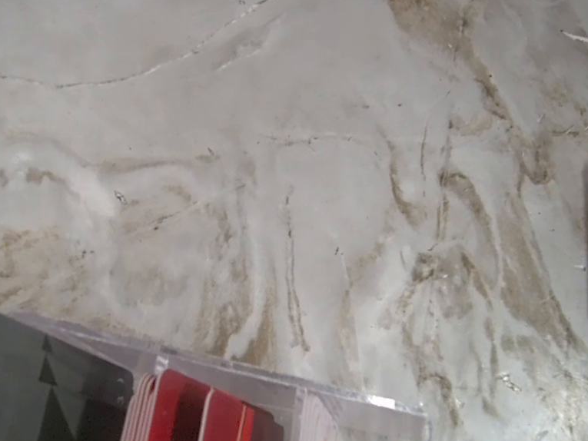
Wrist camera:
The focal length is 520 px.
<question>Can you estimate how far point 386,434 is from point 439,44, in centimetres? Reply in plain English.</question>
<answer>The distance separating point 439,44 and point 386,434 is roughly 14.9 cm.</answer>
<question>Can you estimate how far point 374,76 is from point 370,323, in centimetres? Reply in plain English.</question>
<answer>The distance separating point 370,323 and point 374,76 is roughly 9.5 cm.</answer>
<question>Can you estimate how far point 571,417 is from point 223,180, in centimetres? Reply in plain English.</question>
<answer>The distance separating point 223,180 and point 571,417 is roughly 14.0 cm.</answer>
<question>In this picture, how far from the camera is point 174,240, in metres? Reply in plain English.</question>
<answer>Along the camera's viewing axis, point 174,240 is 0.180 m out.</answer>
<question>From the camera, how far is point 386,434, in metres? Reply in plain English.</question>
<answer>The z-distance from the camera to point 386,434 is 0.168 m.</answer>
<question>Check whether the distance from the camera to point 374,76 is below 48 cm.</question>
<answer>yes</answer>
